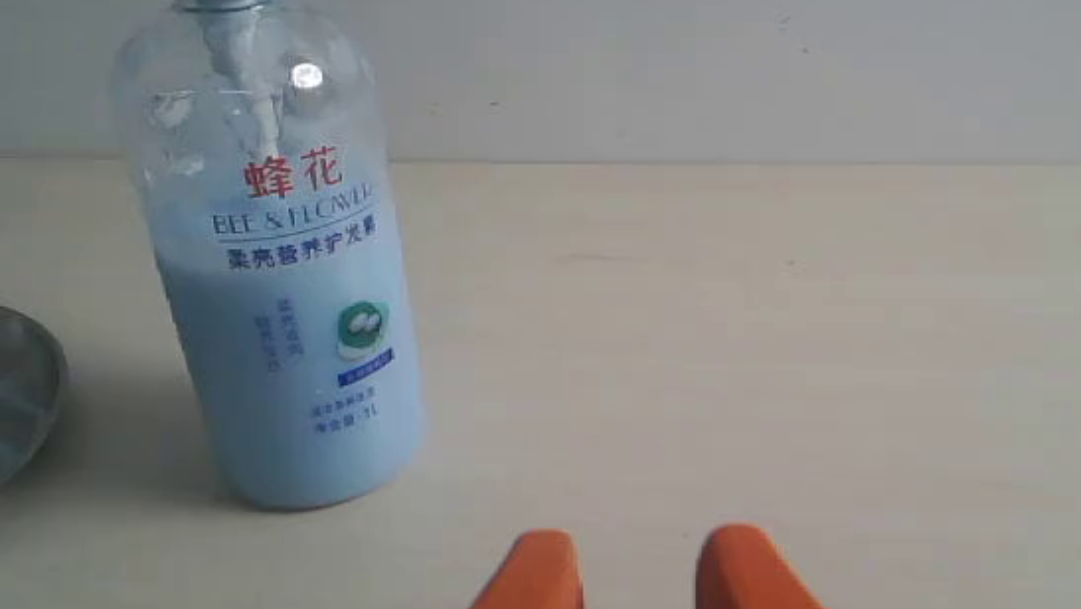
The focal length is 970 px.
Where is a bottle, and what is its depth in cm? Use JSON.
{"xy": [287, 273], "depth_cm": 33.7}
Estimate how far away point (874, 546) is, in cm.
38.0
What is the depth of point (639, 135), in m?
0.69
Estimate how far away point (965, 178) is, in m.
0.68
